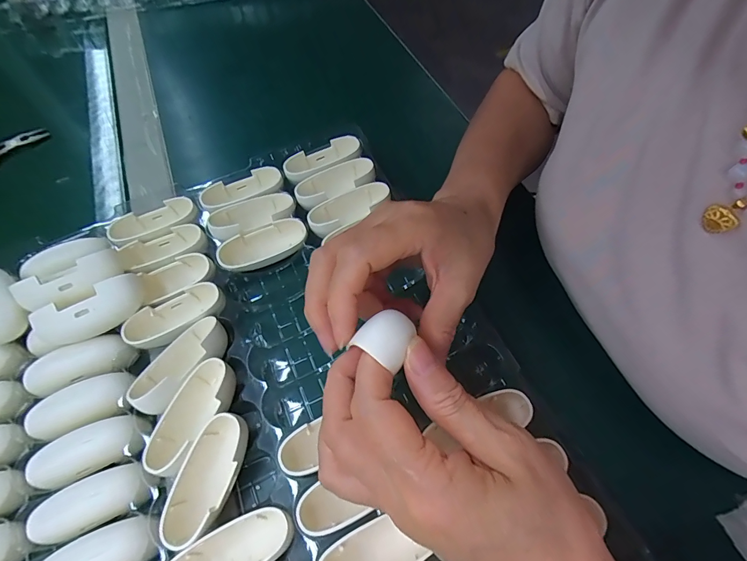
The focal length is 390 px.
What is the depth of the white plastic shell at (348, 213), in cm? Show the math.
Endpoints: (309, 227), (389, 188)
Real size ≈ 7.3 cm
Size in the image = √((389 - 309)² + (227 - 188)²) = 89 px
Distance from the camera = focal length × real size / size in the image = 390 × 7.3 / 89 = 32.0 cm
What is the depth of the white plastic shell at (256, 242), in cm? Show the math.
Endpoints: (218, 263), (307, 230)
Real size ≈ 7.5 cm
Size in the image = √((307 - 218)² + (263 - 230)²) = 95 px
Distance from the camera = focal length × real size / size in the image = 390 × 7.5 / 95 = 30.8 cm
